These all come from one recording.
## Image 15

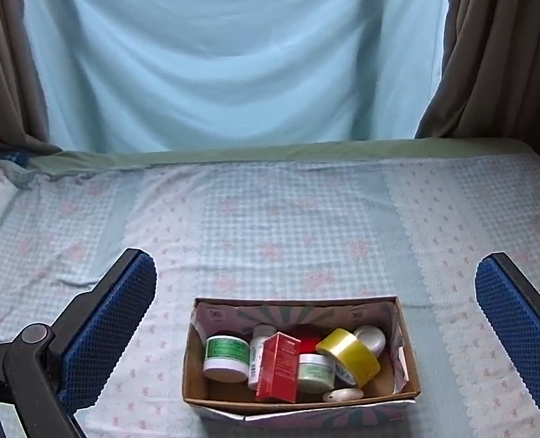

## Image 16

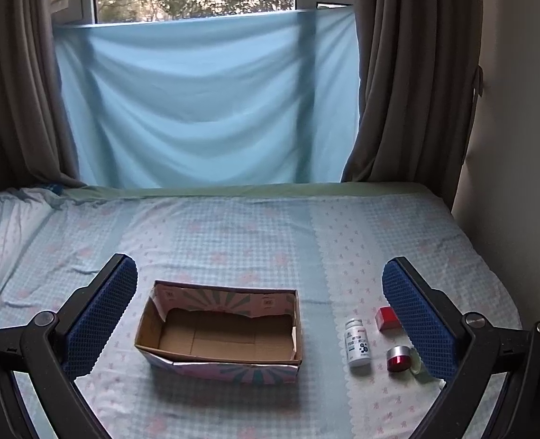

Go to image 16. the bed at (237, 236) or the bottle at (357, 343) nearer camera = the bottle
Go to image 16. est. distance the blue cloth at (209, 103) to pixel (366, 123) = 0.610m
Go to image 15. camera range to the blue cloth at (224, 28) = 0.967m
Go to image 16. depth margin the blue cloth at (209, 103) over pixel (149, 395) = 0.582m
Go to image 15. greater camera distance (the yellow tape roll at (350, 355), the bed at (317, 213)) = the bed
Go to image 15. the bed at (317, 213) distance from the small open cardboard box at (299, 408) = 0.454m
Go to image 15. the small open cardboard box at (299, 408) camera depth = 0.456m
